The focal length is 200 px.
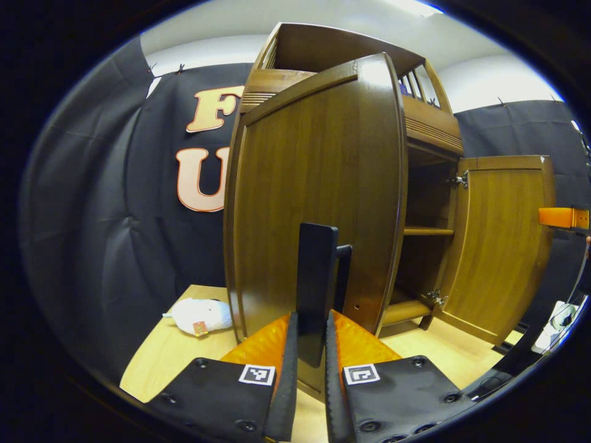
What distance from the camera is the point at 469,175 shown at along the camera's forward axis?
337 mm

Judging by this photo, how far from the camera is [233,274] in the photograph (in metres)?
0.34

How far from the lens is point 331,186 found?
0.17 m

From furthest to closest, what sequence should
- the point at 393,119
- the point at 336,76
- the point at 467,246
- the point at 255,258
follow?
1. the point at 467,246
2. the point at 255,258
3. the point at 336,76
4. the point at 393,119

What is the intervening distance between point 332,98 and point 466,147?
4.000 feet

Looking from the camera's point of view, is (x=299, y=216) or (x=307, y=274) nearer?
(x=307, y=274)

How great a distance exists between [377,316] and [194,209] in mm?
829

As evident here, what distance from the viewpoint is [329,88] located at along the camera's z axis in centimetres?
16.4

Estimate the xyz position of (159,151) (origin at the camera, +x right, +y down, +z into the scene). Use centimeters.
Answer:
(-65.9, -38.2, 72.4)

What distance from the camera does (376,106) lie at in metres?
0.12

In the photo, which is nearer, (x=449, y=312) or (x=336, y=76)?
(x=336, y=76)

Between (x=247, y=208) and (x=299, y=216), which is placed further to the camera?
(x=247, y=208)

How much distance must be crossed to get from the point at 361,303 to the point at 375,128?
0.516 feet

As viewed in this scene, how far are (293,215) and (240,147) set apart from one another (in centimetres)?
19.6

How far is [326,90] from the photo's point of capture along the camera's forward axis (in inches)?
6.62

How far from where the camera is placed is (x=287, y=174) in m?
0.22

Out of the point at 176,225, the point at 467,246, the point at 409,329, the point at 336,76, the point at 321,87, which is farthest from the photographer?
the point at 176,225

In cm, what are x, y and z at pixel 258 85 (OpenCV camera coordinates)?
(-8.2, -31.6, 30.7)

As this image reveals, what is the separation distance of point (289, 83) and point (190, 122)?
668 mm

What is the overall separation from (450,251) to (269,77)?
0.66 metres

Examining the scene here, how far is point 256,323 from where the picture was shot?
11.98 inches

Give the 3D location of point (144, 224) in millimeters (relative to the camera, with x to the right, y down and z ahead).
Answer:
(-711, 15, 724)

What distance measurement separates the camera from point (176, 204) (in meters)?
0.77
